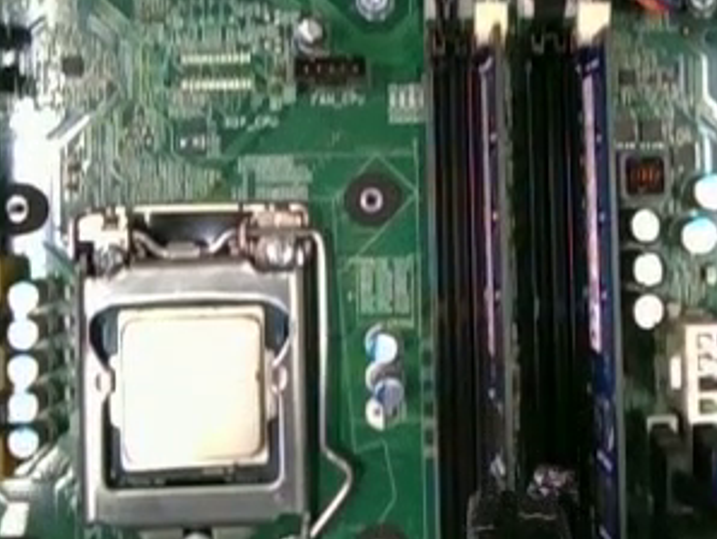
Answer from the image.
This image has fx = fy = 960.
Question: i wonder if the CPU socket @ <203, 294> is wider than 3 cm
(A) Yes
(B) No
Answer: A

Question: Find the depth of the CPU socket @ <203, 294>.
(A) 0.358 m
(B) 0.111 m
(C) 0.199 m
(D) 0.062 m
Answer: C

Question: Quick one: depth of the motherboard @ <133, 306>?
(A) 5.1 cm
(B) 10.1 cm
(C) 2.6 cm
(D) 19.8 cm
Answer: D

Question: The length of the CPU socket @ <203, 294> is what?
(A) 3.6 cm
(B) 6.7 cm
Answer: B

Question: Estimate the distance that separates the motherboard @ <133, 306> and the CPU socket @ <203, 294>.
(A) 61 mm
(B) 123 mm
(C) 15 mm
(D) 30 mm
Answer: C

